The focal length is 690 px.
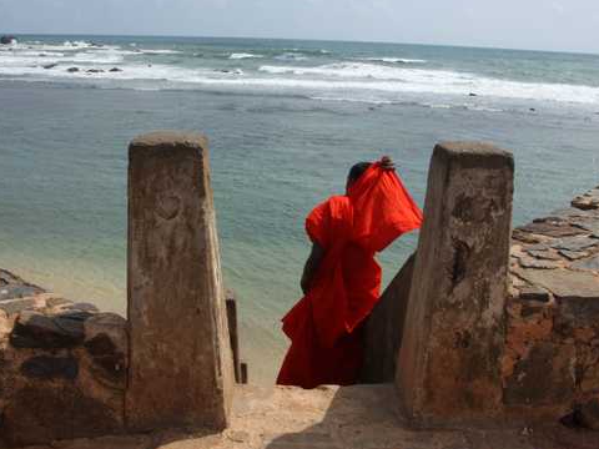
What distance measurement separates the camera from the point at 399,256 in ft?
28.5

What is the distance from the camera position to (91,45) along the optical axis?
75.4 metres

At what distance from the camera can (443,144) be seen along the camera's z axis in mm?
3092

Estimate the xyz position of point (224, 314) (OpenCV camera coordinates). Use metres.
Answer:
(-0.37, 0.45, 3.38)

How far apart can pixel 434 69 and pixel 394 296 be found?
154ft

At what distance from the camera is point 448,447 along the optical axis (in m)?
3.21

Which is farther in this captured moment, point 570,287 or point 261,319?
point 261,319

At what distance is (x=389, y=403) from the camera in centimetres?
354

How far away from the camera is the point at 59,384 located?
10.5 feet

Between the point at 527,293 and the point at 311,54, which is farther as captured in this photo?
the point at 311,54

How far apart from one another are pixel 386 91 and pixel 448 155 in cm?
2880

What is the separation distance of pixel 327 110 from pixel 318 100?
317 centimetres

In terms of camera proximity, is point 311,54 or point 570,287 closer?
point 570,287

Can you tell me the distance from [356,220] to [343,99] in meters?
23.1

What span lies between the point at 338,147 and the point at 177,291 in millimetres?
13217

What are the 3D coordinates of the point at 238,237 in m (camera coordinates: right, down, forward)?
(-0.82, 0.18, 9.38)

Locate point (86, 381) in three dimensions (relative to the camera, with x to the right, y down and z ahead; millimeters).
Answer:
(-989, 729, 3207)

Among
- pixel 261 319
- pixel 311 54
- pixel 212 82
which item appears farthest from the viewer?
pixel 311 54

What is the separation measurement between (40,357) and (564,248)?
293cm

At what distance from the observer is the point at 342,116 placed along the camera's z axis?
21.7 metres

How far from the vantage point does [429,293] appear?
3.15 meters

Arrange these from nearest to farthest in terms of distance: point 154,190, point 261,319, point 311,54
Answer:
point 154,190 → point 261,319 → point 311,54

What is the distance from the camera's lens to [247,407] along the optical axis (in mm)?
3506
